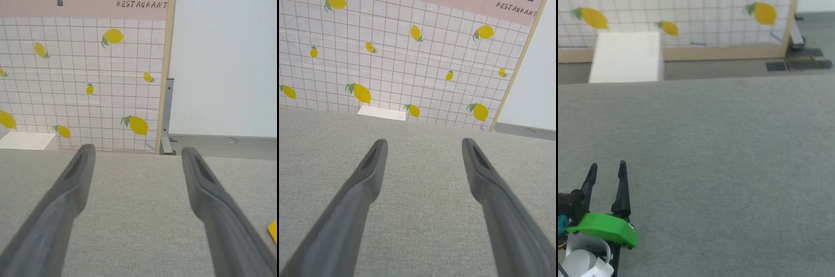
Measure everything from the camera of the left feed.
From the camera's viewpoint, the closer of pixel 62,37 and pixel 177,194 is pixel 177,194.
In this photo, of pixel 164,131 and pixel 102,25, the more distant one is pixel 164,131.
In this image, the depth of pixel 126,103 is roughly 91.2 centimeters.
